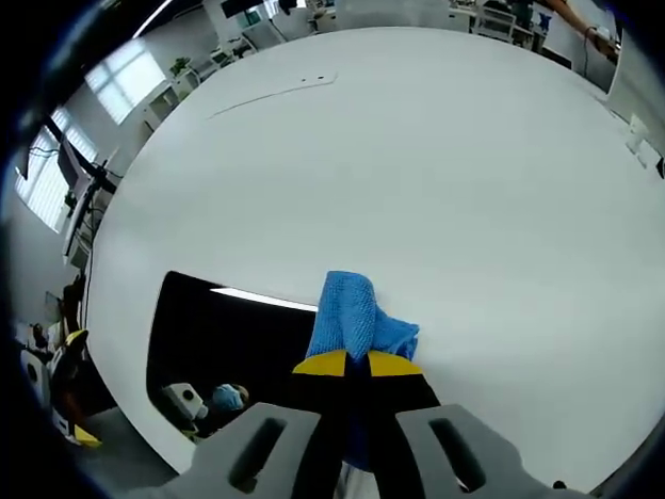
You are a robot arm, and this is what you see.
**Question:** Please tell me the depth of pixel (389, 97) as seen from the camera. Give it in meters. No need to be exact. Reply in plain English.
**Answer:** Looks like 0.22 m.

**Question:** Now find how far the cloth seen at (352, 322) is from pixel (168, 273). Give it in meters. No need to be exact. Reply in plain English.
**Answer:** I get 0.20 m.

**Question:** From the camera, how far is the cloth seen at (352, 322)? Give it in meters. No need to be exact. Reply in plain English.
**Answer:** 0.10 m.

